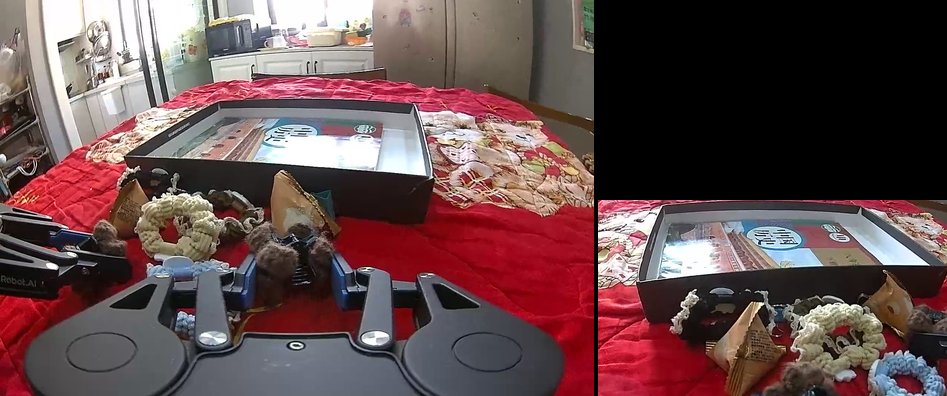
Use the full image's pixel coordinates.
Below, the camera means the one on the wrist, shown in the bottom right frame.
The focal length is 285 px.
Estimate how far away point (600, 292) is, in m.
0.240
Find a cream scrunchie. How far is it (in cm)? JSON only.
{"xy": [837, 340], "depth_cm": 21.0}
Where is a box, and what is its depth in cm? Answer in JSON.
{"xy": [791, 285], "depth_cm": 23.9}
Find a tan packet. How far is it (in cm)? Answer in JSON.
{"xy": [890, 306], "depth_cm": 24.5}
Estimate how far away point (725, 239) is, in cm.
34.0
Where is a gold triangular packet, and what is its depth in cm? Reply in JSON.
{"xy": [747, 350], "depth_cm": 17.1}
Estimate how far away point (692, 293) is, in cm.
19.5
